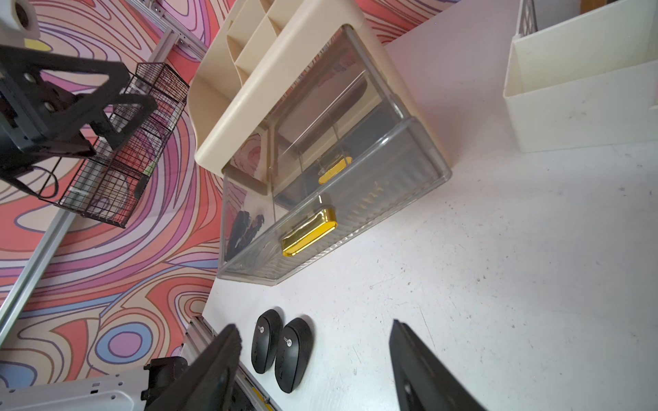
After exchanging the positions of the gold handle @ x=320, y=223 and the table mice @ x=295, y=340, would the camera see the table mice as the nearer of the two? Yes.
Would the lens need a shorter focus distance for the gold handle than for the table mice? Yes.
